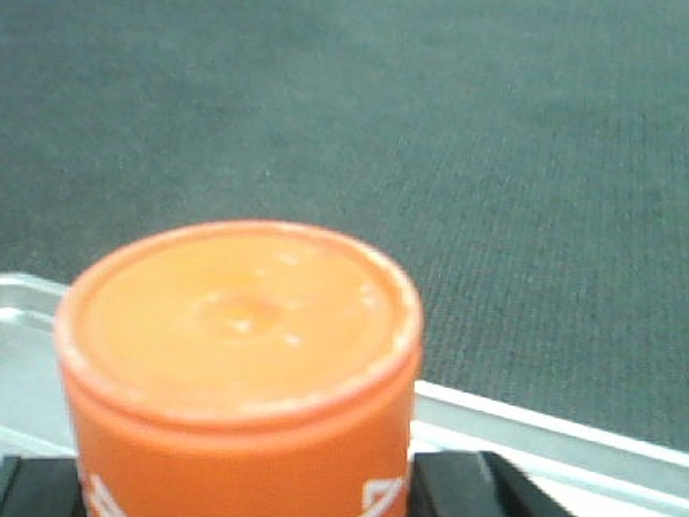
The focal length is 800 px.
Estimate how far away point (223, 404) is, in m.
0.073
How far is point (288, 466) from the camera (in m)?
0.075
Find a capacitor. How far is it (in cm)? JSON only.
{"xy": [241, 416], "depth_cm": 7.2}
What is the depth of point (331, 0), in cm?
45.6
